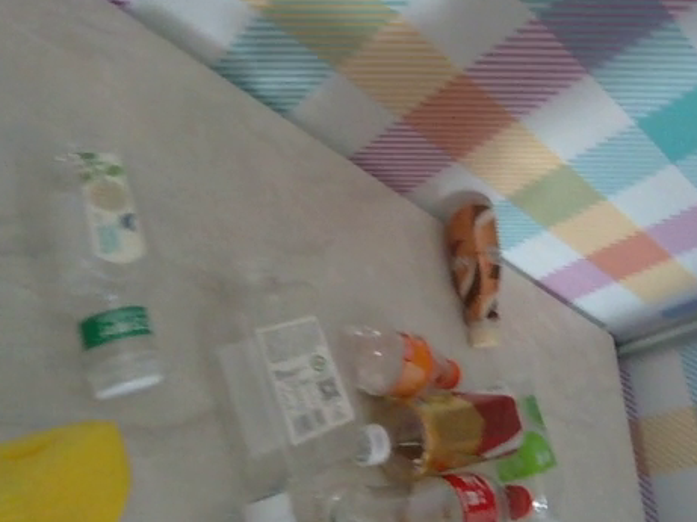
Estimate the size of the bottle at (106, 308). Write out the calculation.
Physical span ≈ 15.3 cm
Opposite edges: (85, 152), (118, 395)
Span in the image = √((118 - 85)² + (395 - 152)²) = 245 px
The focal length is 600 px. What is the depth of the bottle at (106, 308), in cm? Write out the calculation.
Depth = focal length · physical span / span in the image = 600 · 15.3 / 245 = 37.5 cm
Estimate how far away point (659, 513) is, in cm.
85.7
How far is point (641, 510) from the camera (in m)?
0.804
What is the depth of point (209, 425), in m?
0.418
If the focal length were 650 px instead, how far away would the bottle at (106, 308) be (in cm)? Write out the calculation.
Depth = focal length · physical span / span in the image = 650 · 15.3 / 245 = 40.6 cm
